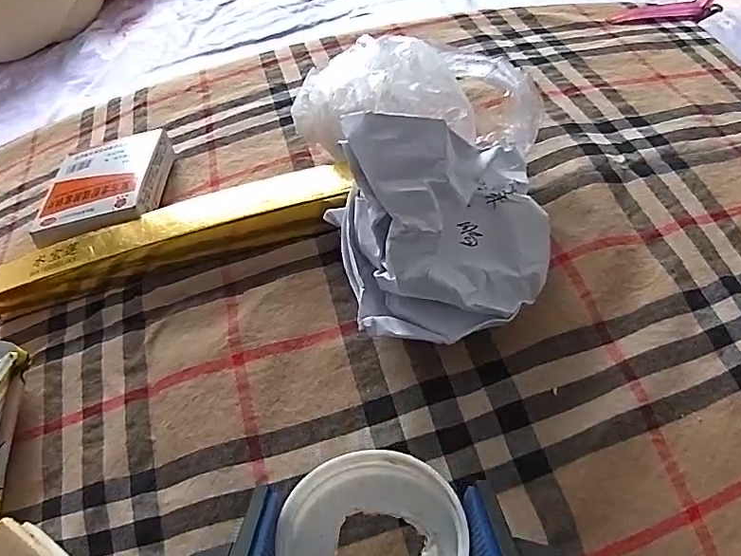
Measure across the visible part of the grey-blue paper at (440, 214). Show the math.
Real span ≈ 5.4 cm
Endpoints: (424, 340), (451, 131)
Span in the image = sqrt((451 - 424)^2 + (340 - 131)^2) = 211 px
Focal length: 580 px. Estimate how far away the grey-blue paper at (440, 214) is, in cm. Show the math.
Distance = focal length * real span / span in the image = 580 * 5.4 / 211 = 14.8 cm
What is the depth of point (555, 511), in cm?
13.4
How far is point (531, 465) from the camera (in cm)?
14.1
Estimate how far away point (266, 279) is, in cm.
18.4
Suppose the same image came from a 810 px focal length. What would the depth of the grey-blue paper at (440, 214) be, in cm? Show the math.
Distance = focal length * real span / span in the image = 810 * 5.4 / 211 = 20.7 cm
